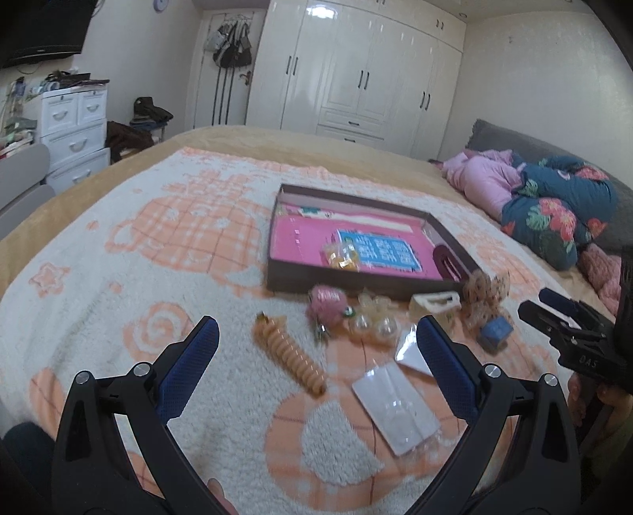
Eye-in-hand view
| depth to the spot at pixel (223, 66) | 7 feet |
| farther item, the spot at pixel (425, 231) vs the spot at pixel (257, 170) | the spot at pixel (257, 170) |
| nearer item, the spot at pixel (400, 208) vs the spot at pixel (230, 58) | the spot at pixel (400, 208) |
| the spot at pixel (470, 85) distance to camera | 6 feet |
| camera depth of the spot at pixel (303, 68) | 7 feet |
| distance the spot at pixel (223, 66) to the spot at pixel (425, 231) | 11 feet |
